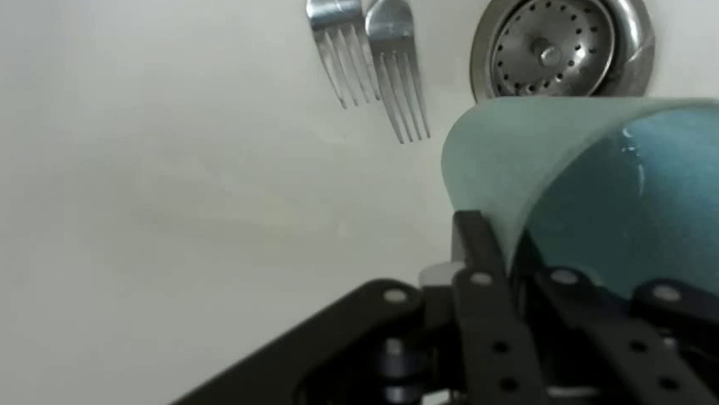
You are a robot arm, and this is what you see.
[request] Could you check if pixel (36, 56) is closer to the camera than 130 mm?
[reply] No
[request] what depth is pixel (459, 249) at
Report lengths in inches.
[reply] It's 6.1 in away.
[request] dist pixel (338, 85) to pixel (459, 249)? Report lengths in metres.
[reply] Close to 0.185 m.
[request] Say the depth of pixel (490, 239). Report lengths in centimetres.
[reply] Pixel (490, 239) sits about 14.8 cm away.
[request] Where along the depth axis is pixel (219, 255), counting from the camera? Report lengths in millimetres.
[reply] Around 333 mm.
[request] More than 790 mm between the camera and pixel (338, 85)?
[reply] No
